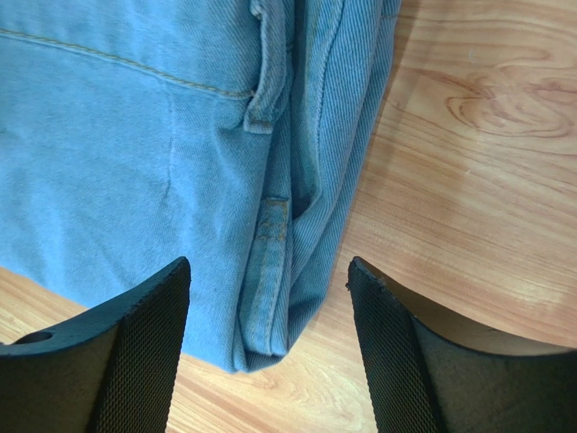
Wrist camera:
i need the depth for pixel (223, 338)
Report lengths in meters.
0.179 m
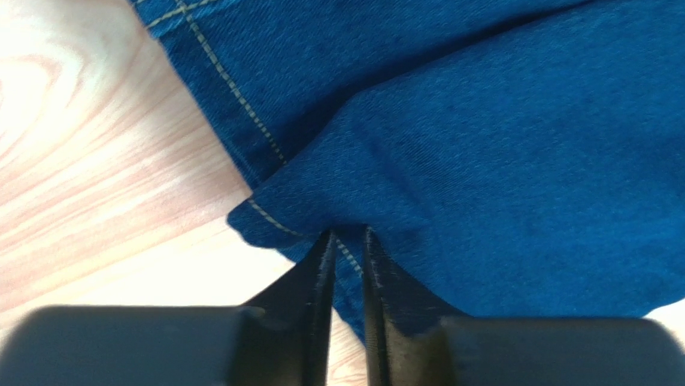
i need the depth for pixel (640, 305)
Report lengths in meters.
0.222 m
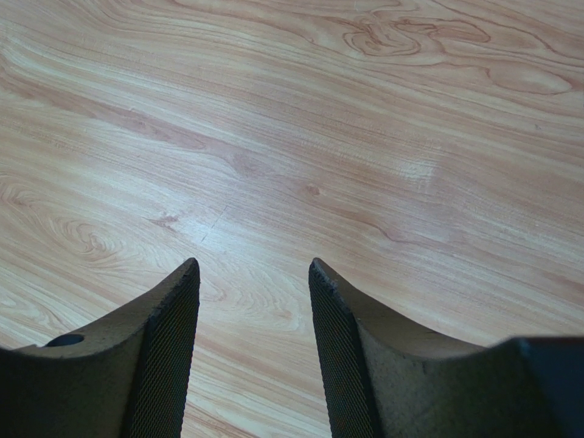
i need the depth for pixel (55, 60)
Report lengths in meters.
0.283 m
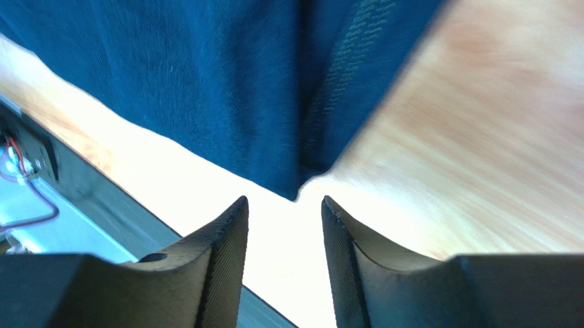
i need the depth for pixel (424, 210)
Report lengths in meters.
0.149 m
